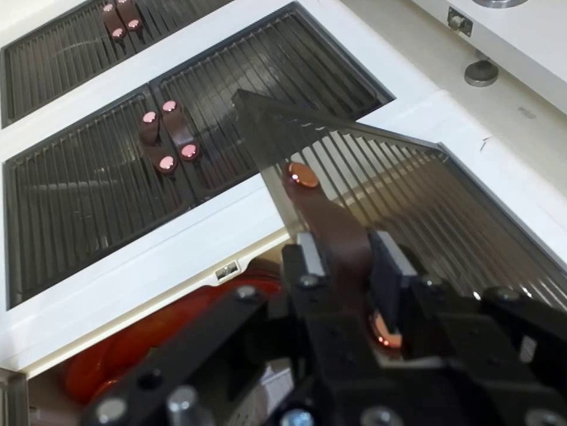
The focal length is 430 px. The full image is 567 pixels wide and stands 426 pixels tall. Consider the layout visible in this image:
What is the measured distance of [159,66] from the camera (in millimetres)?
521

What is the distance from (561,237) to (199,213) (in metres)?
0.272

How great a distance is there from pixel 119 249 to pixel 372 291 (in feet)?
0.963

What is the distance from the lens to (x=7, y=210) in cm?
45.1

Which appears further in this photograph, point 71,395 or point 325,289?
point 71,395

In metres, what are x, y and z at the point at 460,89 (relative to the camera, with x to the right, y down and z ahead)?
(0.323, -0.226, 0.809)

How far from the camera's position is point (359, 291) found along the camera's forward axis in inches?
6.12

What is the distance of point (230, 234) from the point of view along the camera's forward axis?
36.2cm

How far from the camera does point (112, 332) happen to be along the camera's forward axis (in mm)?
355

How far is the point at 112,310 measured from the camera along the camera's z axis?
13.91 inches

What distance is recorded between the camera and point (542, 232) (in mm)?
297

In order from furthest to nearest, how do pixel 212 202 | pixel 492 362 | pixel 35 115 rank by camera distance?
pixel 35 115, pixel 212 202, pixel 492 362

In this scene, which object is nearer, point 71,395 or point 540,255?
point 540,255

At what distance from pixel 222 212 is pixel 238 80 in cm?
17.9

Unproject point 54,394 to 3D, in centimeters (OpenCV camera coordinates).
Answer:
(-22.9, 18.2, 42.2)

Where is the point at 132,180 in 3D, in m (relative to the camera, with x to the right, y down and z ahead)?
(-0.153, -0.033, 0.431)

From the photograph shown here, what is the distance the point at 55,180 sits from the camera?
0.462 m

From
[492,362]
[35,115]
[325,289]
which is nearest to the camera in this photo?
[492,362]

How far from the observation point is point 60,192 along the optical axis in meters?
0.450

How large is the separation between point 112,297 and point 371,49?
34.2 cm

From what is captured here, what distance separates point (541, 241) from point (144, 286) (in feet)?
0.970

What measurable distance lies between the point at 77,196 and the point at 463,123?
374 mm
